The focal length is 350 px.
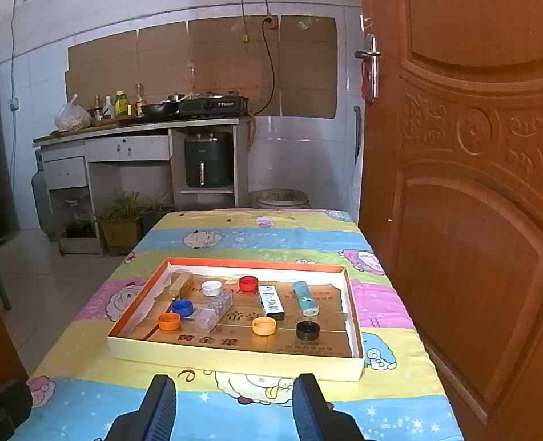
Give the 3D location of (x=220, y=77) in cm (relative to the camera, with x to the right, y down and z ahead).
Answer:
(-29.5, -90.8, 205.0)

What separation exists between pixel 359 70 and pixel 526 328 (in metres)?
1.886

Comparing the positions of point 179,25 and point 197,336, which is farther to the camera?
point 179,25

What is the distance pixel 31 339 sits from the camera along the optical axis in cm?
116.6

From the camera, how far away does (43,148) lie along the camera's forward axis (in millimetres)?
1703

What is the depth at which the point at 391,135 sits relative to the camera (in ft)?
2.797

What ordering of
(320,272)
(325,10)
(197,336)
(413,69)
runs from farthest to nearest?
(325,10) > (413,69) > (320,272) > (197,336)

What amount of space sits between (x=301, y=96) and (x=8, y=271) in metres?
2.127

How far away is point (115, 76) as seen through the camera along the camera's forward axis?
81.60 inches

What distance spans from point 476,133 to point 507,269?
25.3cm

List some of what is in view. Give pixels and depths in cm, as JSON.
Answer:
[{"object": "orange wooden door", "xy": [498, 180], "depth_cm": 53.1}, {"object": "kitchen counter", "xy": [138, 129], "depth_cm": 163.1}, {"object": "shallow cardboard tray", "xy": [235, 360], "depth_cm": 35.6}]

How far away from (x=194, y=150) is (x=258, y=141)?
1.598 ft

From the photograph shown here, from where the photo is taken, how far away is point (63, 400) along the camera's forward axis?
299 millimetres

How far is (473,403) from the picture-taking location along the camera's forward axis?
567mm

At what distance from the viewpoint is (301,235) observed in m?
0.767

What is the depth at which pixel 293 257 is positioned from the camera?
655 millimetres

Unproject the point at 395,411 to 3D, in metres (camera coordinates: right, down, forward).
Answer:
(0.136, 0.191, 0.311)
